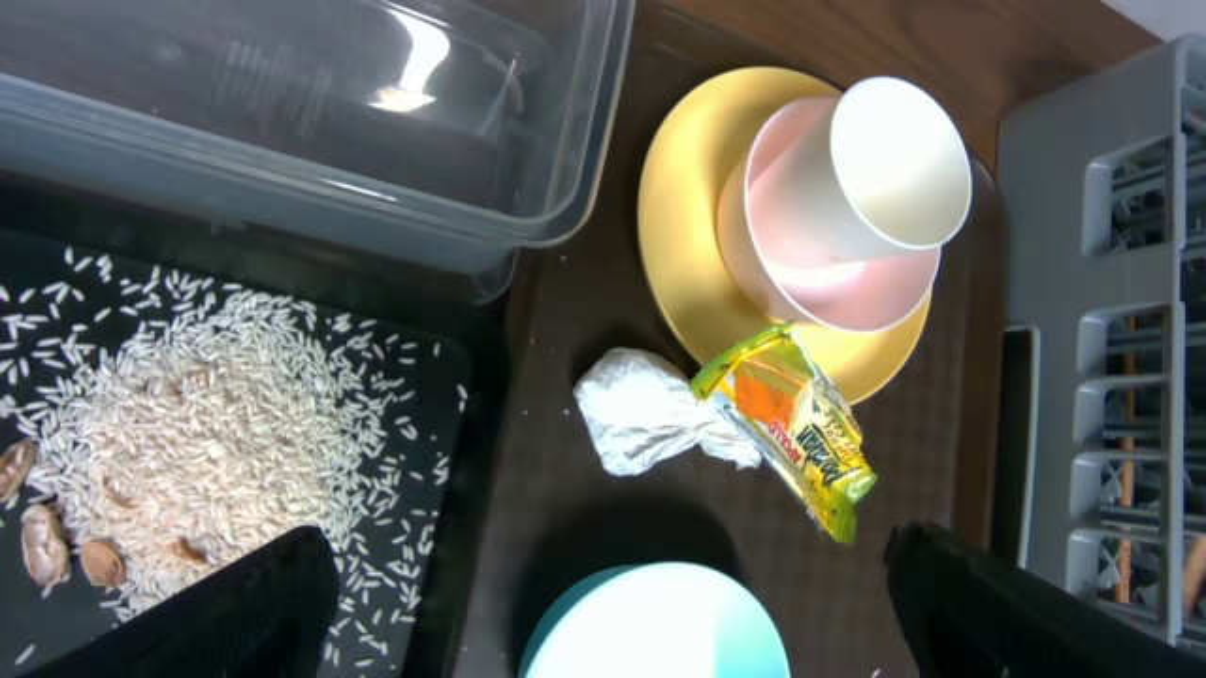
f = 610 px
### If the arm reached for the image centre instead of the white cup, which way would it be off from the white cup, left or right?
Left.

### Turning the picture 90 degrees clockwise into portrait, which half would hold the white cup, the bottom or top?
Bottom.

